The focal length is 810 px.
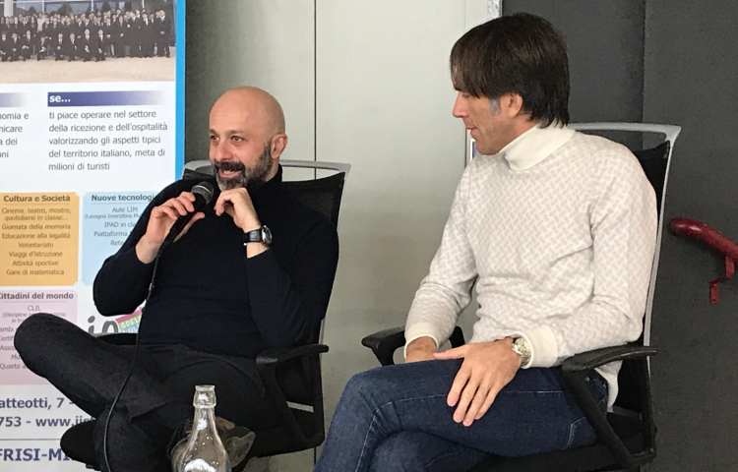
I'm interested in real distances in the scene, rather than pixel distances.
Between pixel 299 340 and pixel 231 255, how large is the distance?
298 millimetres

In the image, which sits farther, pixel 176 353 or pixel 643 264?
pixel 176 353

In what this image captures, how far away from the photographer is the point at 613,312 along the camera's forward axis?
1.57 meters

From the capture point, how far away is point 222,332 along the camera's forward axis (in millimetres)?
1979

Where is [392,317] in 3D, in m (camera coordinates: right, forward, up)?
(0.08, 2.89, -0.29)

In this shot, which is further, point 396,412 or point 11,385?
point 11,385

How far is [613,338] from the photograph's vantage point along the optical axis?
1.57 meters

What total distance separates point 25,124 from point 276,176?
1159 millimetres

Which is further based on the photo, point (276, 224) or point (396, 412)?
point (276, 224)

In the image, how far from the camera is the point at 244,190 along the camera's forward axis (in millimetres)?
1973

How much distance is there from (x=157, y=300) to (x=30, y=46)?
1.28m

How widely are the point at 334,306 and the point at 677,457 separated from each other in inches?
48.7

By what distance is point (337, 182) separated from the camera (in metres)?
2.19

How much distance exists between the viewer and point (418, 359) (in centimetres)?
171

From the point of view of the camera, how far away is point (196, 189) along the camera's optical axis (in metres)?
1.96

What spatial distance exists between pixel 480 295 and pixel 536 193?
0.27m

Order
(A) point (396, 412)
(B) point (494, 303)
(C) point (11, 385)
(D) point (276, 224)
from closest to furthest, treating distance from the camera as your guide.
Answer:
(A) point (396, 412) < (B) point (494, 303) < (D) point (276, 224) < (C) point (11, 385)

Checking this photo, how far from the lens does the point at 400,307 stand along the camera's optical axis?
2.88 meters

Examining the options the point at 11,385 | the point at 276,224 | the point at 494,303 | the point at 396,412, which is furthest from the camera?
the point at 11,385

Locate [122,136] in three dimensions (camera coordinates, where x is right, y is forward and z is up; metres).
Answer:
(-0.85, 2.80, 0.34)

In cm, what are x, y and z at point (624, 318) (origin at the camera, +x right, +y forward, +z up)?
(50, 158, -16)

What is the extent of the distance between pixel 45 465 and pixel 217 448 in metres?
1.48

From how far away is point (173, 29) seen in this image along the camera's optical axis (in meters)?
2.77
